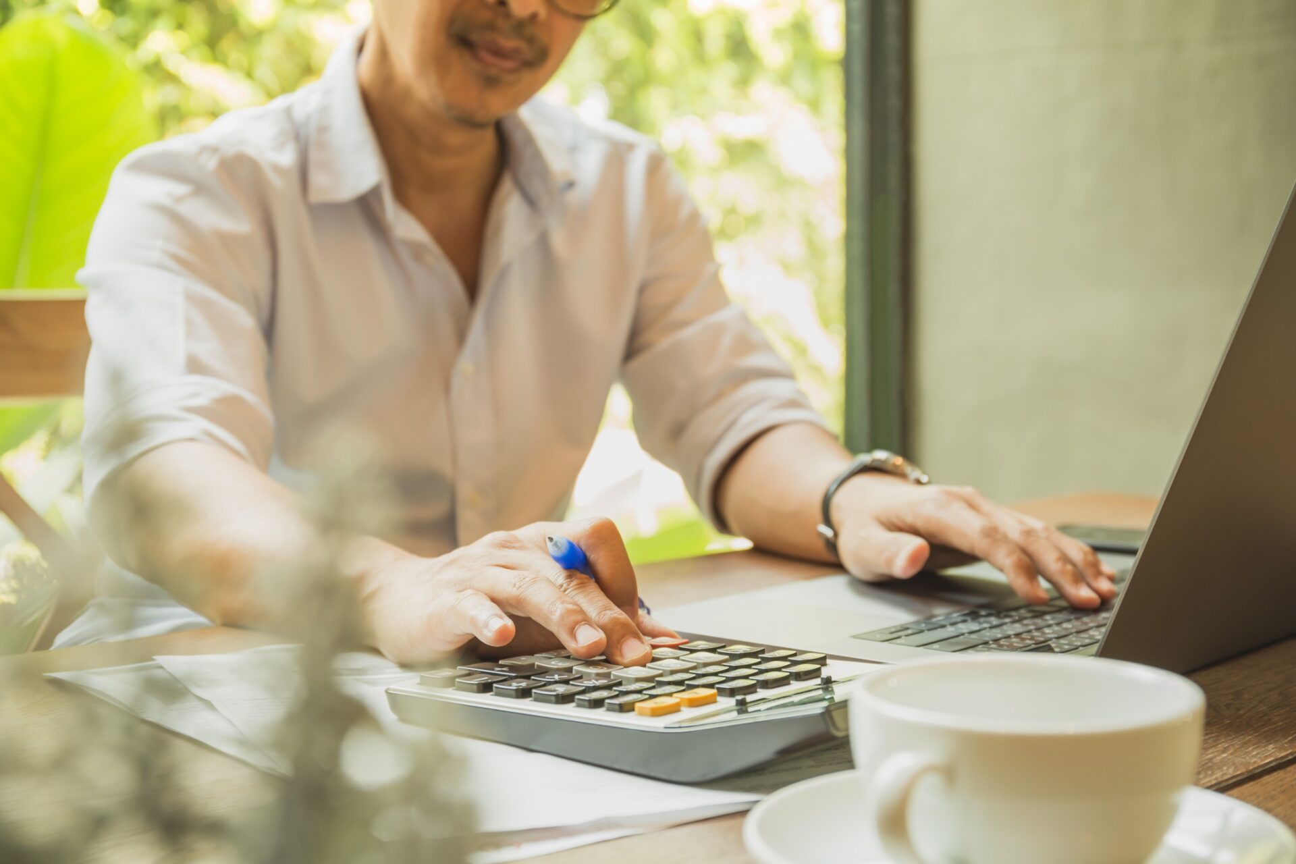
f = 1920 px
<question>What width must the gripper clear to close on the wristwatch in centimetres? Number only.</question>
<answer>5</answer>
<question>Hey, how wide's the white button-up shirt in centimetres? Number only.</question>
<answer>48</answer>
<question>How much is the distance from the calculator near (644, 707) to the blue pen near (576, 559) in centimetres? Number only.</question>
<answer>16</answer>
<question>How wide is the blue pen, for grasping purposes in centimetres? Number only.</question>
<answer>1</answer>
<question>How long is the wristwatch, measured along its longest visible side in centimetres? Number only.</question>
<answer>7</answer>
<question>Out of the rolled-up sleeve near (697, 354) and the wristwatch, which is closer in?</question>
<answer>wristwatch</answer>
